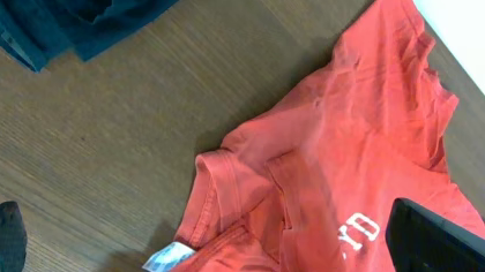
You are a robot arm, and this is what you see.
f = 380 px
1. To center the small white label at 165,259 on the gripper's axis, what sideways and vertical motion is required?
left by 3.6 cm, down by 19.8 cm
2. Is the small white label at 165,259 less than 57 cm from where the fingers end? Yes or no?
yes
